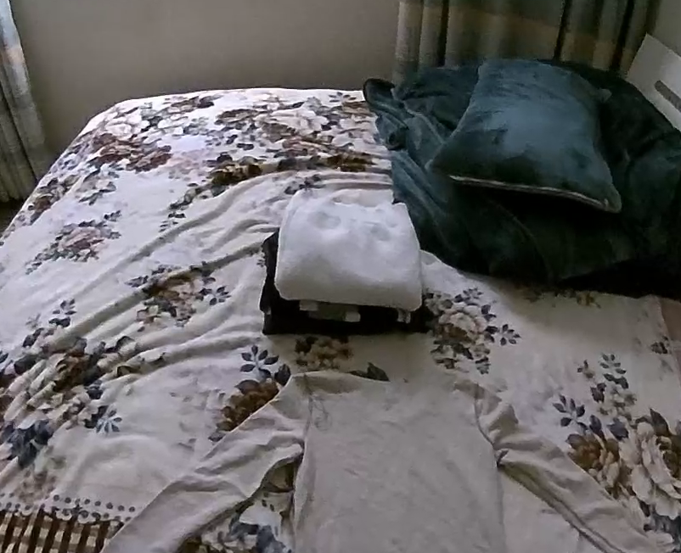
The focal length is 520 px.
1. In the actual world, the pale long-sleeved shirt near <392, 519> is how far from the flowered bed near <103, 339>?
589 millimeters.
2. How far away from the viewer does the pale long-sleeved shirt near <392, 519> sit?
641 millimeters.
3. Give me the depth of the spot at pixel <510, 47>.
1638 millimeters.
